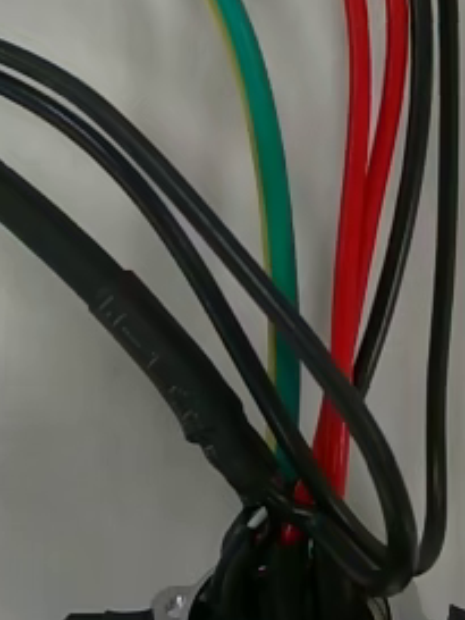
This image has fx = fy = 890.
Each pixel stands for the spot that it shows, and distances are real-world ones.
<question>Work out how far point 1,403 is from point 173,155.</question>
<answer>roughly 3.7 cm</answer>
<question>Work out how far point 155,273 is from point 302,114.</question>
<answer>roughly 2.7 cm</answer>
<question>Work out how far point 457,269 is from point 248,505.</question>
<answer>roughly 3.7 cm</answer>
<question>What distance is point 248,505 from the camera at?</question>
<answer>roughly 10.3 cm</answer>
